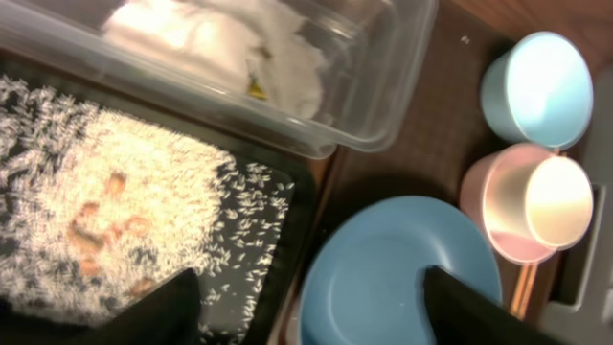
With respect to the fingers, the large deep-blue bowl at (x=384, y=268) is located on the right.
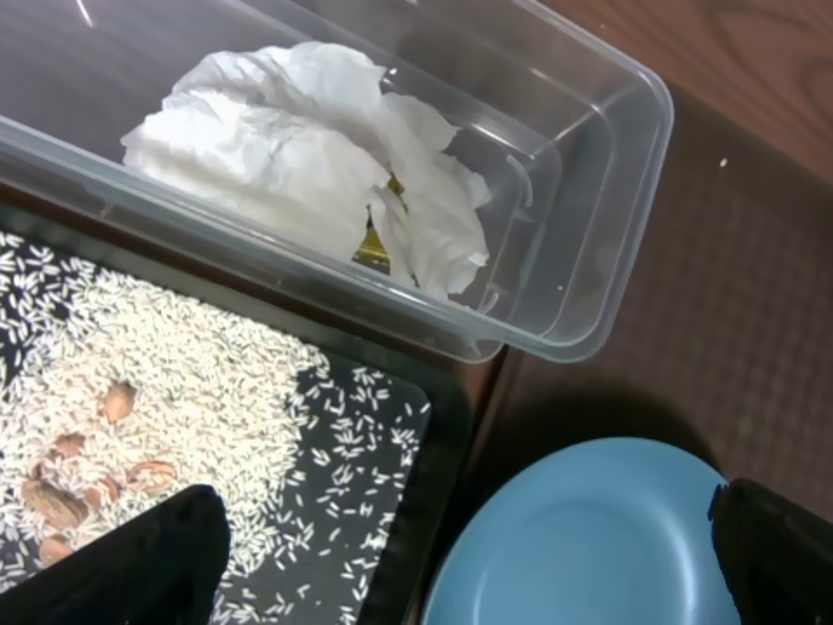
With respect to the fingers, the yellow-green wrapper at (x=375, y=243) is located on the left.
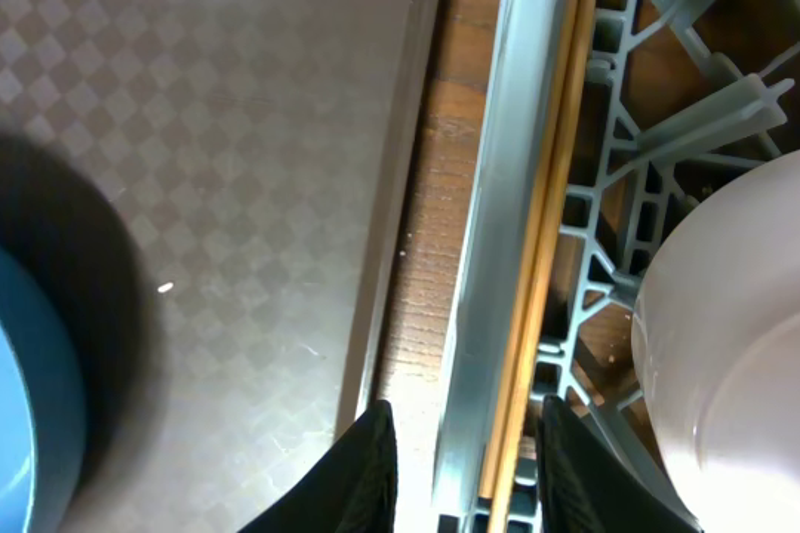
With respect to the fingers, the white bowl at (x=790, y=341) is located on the right.
